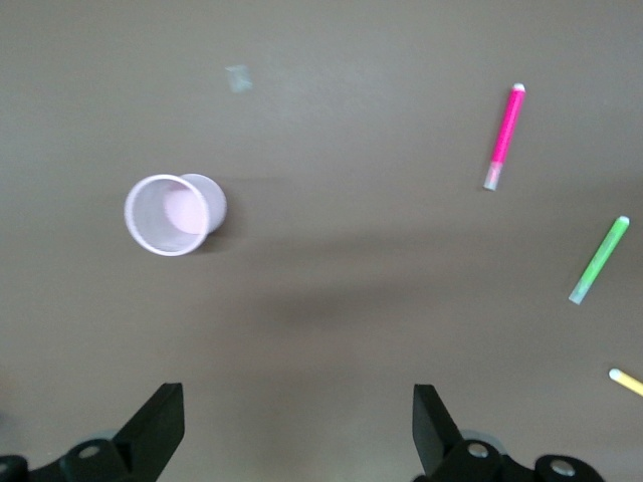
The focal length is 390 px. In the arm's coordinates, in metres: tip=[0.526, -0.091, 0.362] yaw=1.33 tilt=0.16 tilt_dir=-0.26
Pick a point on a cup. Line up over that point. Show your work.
Cup: pixel (173, 211)
Spot straight below the gripper: (317, 224)
Error right in the image ~ -0.185 m
Error up in the image ~ 0.023 m
Image right, in the arm's axes = (cos(yaw), sin(yaw)) = (cos(1.33), sin(1.33)) = (0.238, 0.971)
Image up, in the arm's axes = (-sin(yaw), cos(yaw)) = (-0.971, 0.238)
Move = error right * image right + error up * image up = -0.185 * (0.238, 0.971) + 0.023 * (-0.971, 0.238) = (-0.066, -0.174) m
Goal = tip + move = (0.526, -0.091) + (-0.066, -0.174) = (0.460, -0.265) m
Length of the move = sqrt((-0.066)**2 + (-0.174)**2) = 0.186 m
Lined up to begin with (within 0.02 m)? 0.186 >= 0.02, so no
